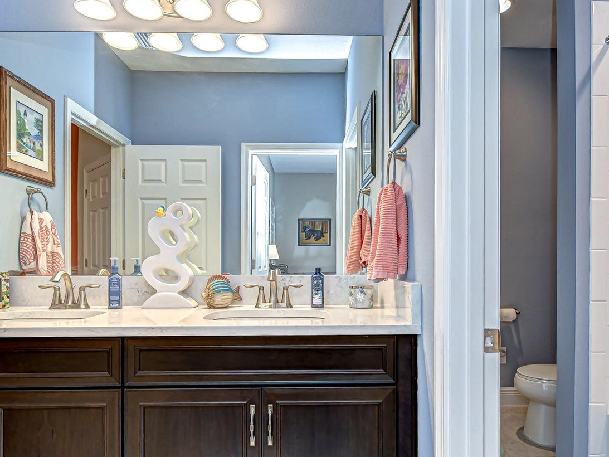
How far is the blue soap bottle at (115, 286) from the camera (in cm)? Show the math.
Edges: (115, 257), (115, 309)
Real size ≈ 21.7 cm
Size in the image = 309 − 257 = 52 px
Focal length ≈ 440 px
Distance = focal length × real size ÷ size in the image = 440 × 21.7 ÷ 52 = 183.6 cm
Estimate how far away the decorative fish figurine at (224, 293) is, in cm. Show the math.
Edges: (201, 297), (241, 297)
Real size ≈ 16.7 cm
Size in the image = 241 − 201 = 40 px
Distance = focal length × real size ÷ size in the image = 440 × 16.7 ÷ 40 = 183.7 cm
